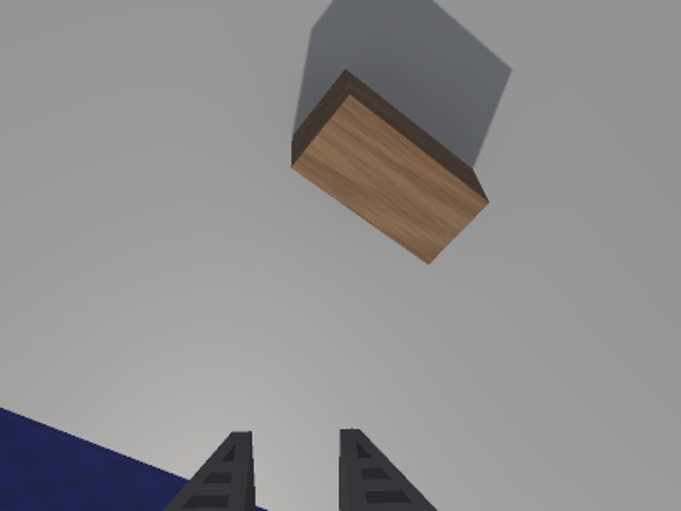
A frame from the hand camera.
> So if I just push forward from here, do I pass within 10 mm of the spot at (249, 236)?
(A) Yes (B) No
B
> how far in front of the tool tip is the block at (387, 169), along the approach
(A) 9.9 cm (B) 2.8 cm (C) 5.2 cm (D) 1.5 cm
A
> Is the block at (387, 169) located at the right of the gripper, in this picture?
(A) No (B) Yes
B
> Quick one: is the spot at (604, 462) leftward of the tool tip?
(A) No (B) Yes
A
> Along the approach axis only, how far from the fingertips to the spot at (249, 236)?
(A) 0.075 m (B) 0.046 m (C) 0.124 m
C
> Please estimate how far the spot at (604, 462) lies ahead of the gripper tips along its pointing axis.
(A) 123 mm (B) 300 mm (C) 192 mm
A
